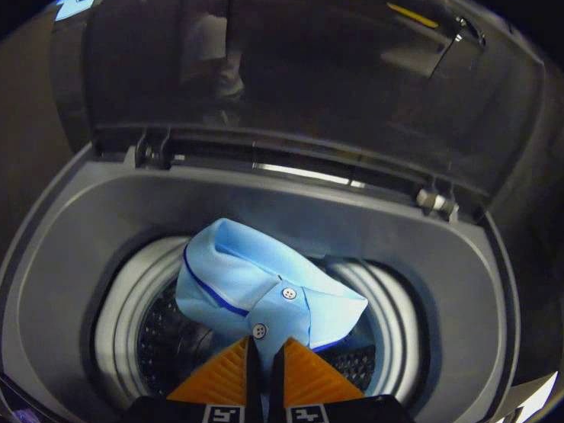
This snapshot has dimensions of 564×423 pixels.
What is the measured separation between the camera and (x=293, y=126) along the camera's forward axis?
0.155 m

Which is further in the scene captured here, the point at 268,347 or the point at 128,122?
the point at 128,122

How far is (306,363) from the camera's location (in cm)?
9.7

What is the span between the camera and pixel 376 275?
208mm

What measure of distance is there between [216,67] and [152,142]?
76mm

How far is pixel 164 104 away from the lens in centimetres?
14.3

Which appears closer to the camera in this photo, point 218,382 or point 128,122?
point 218,382

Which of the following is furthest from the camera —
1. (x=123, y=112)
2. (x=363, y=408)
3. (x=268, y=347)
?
(x=123, y=112)

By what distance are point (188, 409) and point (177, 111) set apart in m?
0.184

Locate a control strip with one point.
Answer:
(507, 418)

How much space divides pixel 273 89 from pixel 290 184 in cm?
7.2

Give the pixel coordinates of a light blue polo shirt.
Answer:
(252, 277)

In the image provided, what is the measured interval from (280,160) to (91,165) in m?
0.149

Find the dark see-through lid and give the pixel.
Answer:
(309, 63)

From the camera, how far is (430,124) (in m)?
0.142

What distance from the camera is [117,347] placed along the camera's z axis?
133mm

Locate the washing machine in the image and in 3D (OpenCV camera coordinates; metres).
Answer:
[462, 277], at (0.149, 0.055, 0.159)

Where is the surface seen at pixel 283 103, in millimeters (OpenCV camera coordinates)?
(2, -79, 145)

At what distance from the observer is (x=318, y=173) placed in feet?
0.578

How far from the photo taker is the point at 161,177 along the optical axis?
0.506ft

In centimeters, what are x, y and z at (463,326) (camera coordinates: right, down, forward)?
(14.8, 9.7, 13.8)
